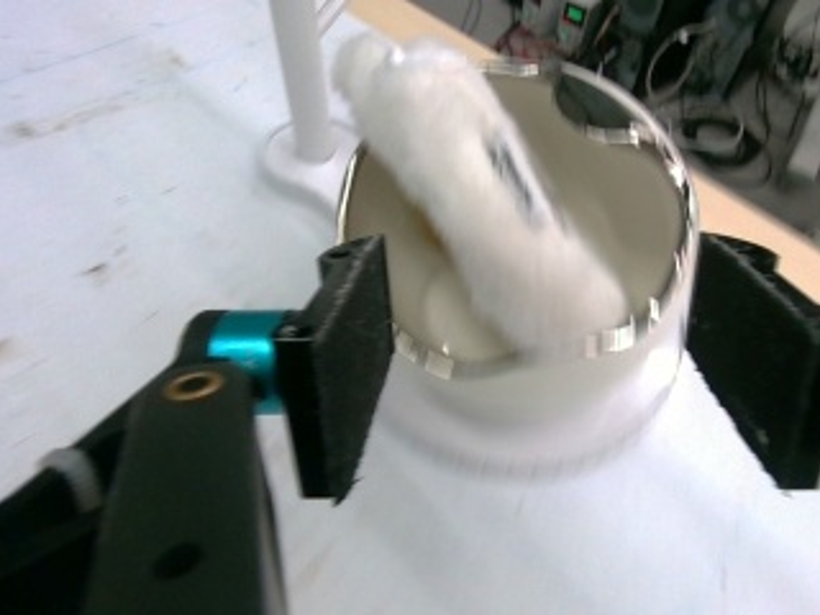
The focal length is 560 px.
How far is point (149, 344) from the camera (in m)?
0.25
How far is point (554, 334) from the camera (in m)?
0.15
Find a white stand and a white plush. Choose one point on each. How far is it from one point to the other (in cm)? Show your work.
White stand: pixel (311, 144), depth ≈ 29.8 cm
White plush: pixel (434, 124), depth ≈ 13.4 cm
Gap across the image ≈ 9.5 cm
Depth gap = 29.8 − 13.4 = 16.4 cm
Straight-line distance = √(gap across the image² + depth gap²) = √(9.5² + 16.4²) = 19.0 cm
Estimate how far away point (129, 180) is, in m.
0.30
